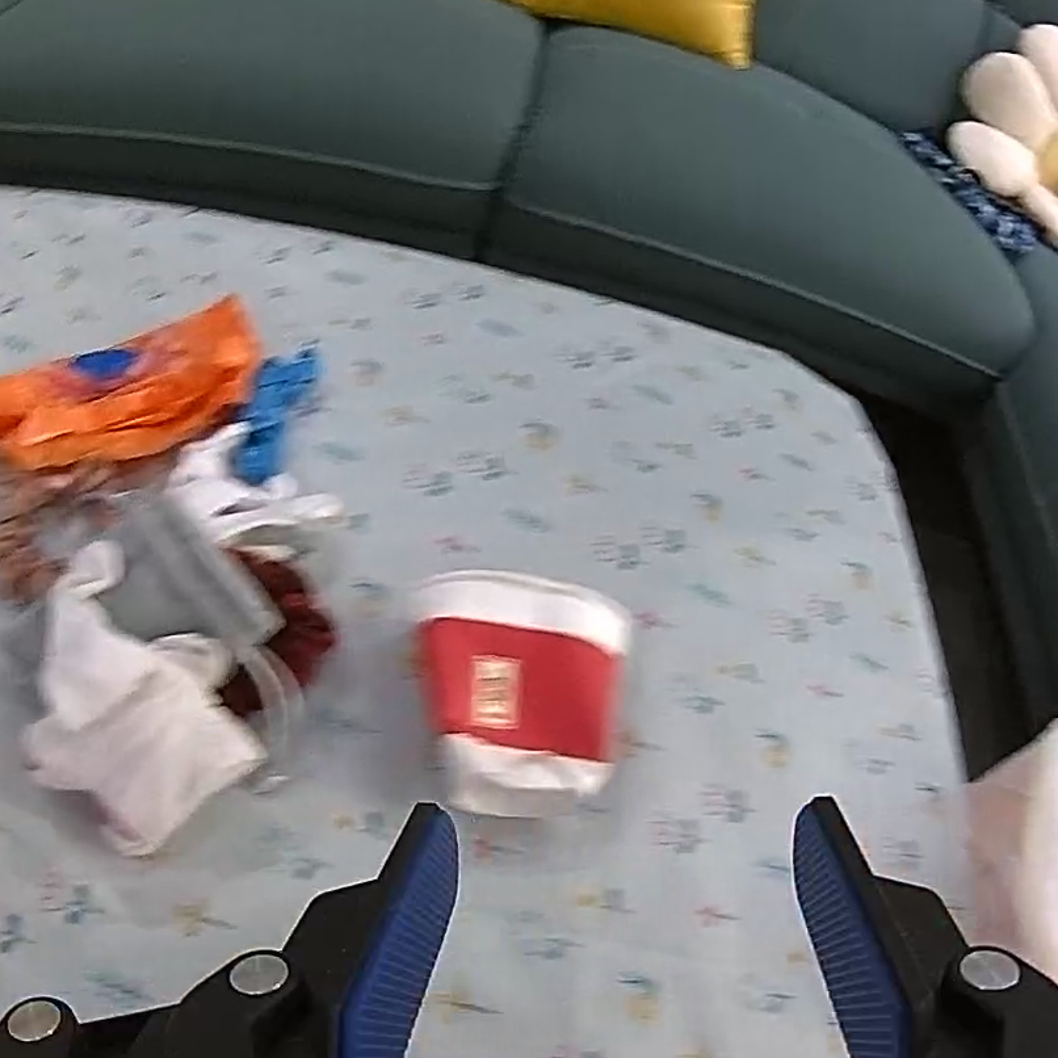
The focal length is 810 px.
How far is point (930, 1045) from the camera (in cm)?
7.0
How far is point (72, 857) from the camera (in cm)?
23.0
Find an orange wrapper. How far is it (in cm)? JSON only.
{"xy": [162, 389], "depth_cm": 32.2}
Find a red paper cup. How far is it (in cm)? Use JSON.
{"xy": [520, 655], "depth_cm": 30.6}
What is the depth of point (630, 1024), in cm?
28.0
